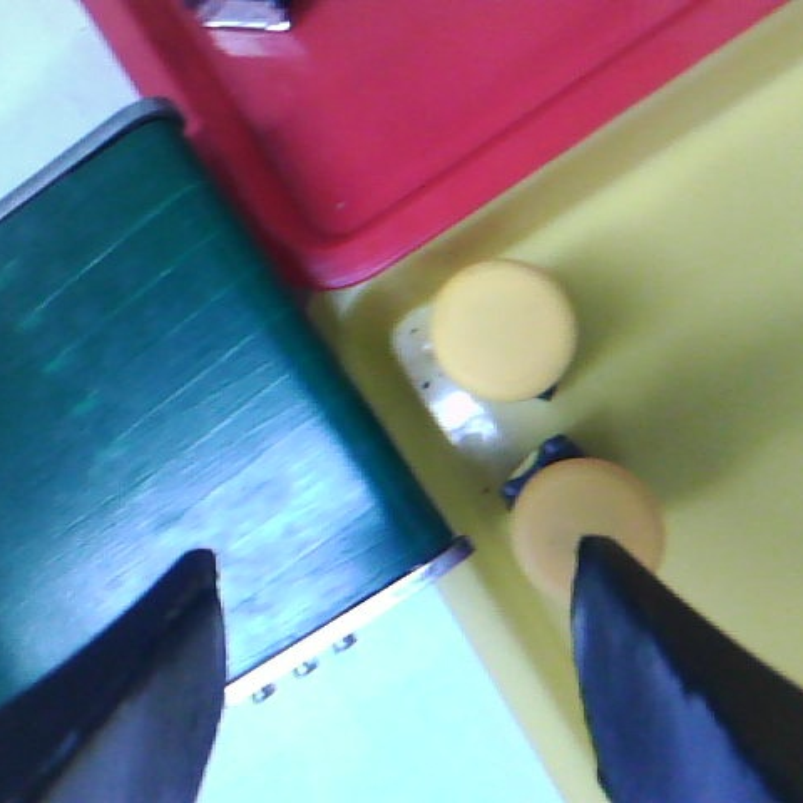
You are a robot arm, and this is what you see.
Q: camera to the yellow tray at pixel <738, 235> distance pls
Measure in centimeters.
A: 28.1
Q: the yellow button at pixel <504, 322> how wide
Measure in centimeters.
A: 3.8
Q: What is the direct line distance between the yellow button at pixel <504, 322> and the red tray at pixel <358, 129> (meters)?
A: 0.121
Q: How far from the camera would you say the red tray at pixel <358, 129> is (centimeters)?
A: 30.0
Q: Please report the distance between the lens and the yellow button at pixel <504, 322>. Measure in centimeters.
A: 21.5
